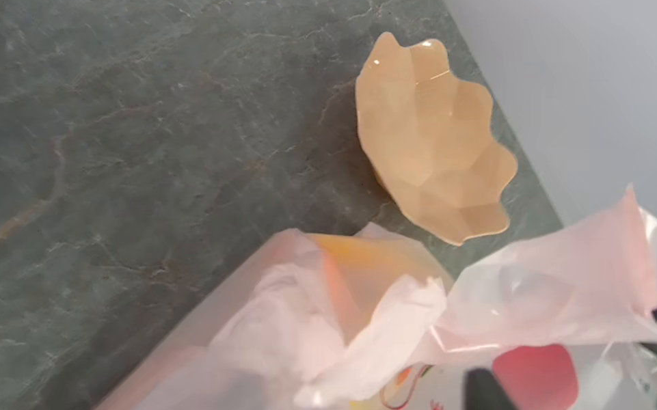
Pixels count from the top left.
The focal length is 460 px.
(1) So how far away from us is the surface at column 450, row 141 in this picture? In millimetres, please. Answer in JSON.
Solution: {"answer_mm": 604}
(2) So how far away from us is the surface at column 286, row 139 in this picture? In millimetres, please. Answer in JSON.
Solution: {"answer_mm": 483}
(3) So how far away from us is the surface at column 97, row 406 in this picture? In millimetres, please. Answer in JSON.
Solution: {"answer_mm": 340}
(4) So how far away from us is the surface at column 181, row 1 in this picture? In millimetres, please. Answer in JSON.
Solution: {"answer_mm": 457}
